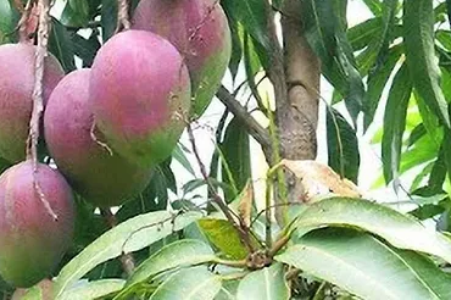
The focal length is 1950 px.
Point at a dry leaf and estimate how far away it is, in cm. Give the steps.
Location: (321, 179)
Edge pixels: (282, 164), (361, 195)
Span in the image = sqrt((361 - 282)**2 + (195 - 164)**2) = 85 px
Real span ~ 7.5 cm
Depth = focal length * real span / span in the image = 1950 * 7.5 / 85 = 172.1 cm
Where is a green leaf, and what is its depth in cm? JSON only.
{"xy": [389, 229], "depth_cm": 160.3}
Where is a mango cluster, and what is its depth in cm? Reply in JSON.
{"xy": [123, 72], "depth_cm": 164.9}
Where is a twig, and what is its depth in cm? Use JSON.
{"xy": [271, 21], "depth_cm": 202.9}
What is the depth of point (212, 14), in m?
1.754
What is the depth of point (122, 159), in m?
1.722
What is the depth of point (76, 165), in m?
1.730
